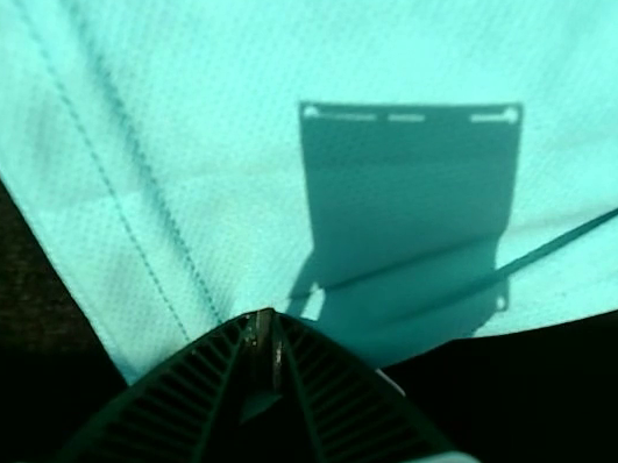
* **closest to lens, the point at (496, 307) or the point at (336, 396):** The point at (336, 396)
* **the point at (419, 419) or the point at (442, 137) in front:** The point at (419, 419)
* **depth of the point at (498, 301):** 14.0cm
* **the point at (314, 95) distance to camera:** 10.8cm
